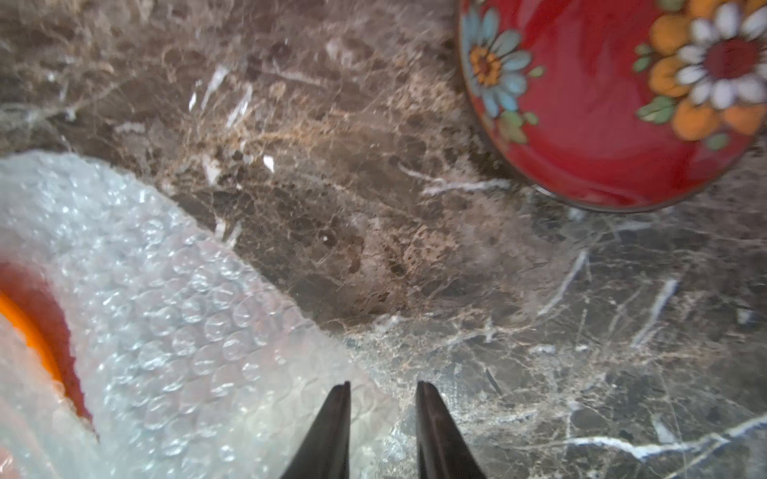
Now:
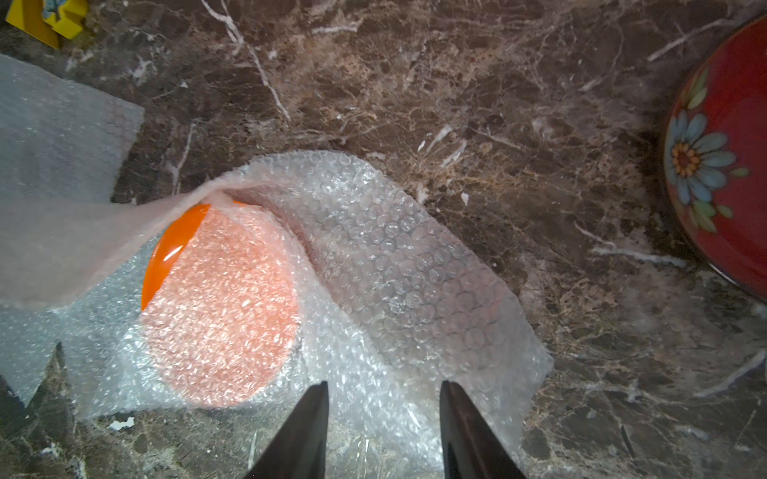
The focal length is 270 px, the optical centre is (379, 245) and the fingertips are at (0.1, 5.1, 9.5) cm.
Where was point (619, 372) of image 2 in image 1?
[474, 316]
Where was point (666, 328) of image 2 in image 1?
[505, 256]
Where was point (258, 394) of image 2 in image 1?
out of view
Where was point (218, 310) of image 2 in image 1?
out of view
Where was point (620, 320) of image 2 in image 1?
[465, 261]
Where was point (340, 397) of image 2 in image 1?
out of view
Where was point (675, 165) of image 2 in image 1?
[477, 74]
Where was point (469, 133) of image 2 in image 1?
[253, 73]
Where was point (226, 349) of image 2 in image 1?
out of view
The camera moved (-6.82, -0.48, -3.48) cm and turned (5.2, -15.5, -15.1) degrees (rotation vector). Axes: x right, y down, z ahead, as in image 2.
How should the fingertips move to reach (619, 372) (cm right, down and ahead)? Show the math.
Same point in image 1: (474, 316)
Lens distortion: small
With the camera's turn undone = (474, 316) rotated by (-5.2, 15.5, 15.1) degrees = (541, 392)
Disparity in x = 541 - 619 = -78 px
Pixels from centre = 541 - 379 = 162 px
Depth = (focal length × move right - pixels from centre × move ahead) / disparity = (270 × (-6.82) - 162 × (-3.48)) / (-78) = (-1841.4 - (-563.76)) / (-78) = -1277.64 / (-78) = 16.4 cm
Right of the camera ≈ 14.7 cm
Down from the camera ≈ 7.2 cm
Offset = (right, down, depth) - fingertips = (14.7, 7.2, 16.4) - (0.1, 5.1, 9.5) = (14.6, 2.1, 6.9) cm
If I closed now, would that point be between the fingertips? no
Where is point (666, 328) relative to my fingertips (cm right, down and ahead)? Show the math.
Same point in image 1: (505, 256)
Lens distortion: small
With the camera's turn undone = (505, 256) rotated by (-5.2, 15.5, 15.1) degrees = (599, 335)
Disparity in x = 599 - 666 = -67 px
Pixels from centre = 599 - 379 = 220 px
Depth = (focal length × move right - pixels from centre × move ahead) / disparity = (270 × (-6.82) - 220 × (-3.48)) / (-67) = (-1841.4 - (-765.6)) / (-67) = -1075.8 / (-67) = 16.1 cm
Right of the camera ≈ 17.2 cm
Down from the camera ≈ 4.6 cm
Offset = (right, down, depth) - fingertips = (17.2, 4.6, 16.1) - (0.1, 5.1, 9.5) = (17.1, -0.5, 6.6) cm
If I closed now, would that point be between the fingertips? no
